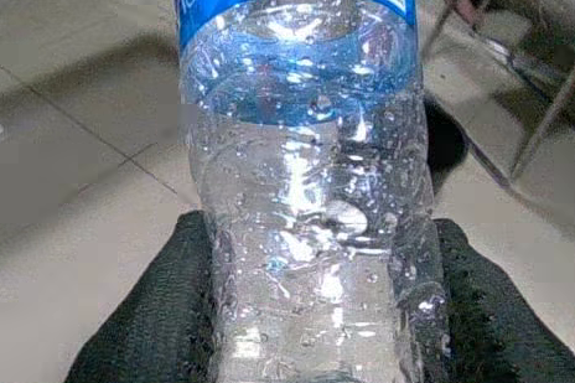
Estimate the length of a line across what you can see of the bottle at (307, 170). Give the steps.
True size ≈ 4.2 cm
Endpoints: (194, 179), (426, 161)
Size in pixels = √((426 - 194)² + (179 - 161)²) = 233 px
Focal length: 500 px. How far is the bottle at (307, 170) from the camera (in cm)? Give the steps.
Depth = focal length × true size / size in pixels = 500 × 4.2 / 233 = 9.0 cm
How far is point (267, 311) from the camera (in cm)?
8.0
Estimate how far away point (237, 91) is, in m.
0.086
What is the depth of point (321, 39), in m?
0.084
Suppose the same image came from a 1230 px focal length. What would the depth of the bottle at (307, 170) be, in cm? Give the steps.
Depth = focal length × true size / size in pixels = 1230 × 4.2 / 233 = 22.2 cm
